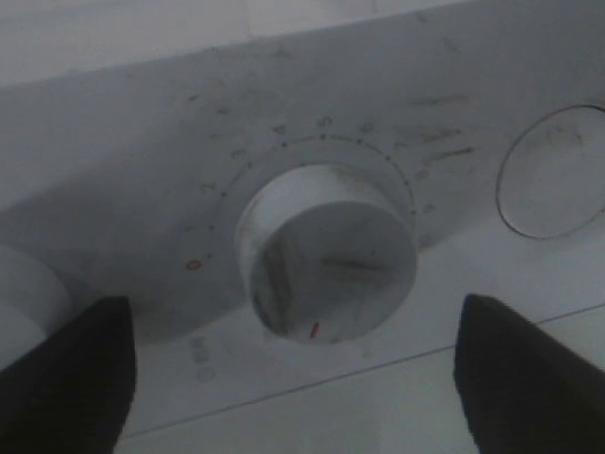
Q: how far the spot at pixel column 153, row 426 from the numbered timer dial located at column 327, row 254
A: It comes to 7.0 centimeters.
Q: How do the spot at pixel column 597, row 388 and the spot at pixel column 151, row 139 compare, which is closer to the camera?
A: The spot at pixel column 597, row 388, I think.
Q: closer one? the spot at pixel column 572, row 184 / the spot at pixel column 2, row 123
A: The spot at pixel column 2, row 123 is closer.
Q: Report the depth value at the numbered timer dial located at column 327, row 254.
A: 11.5 centimeters from the camera.
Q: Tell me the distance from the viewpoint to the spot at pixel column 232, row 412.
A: Looks like 15.2 centimeters.
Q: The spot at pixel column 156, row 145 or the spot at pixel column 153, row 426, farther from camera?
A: The spot at pixel column 153, row 426 is the farther one.
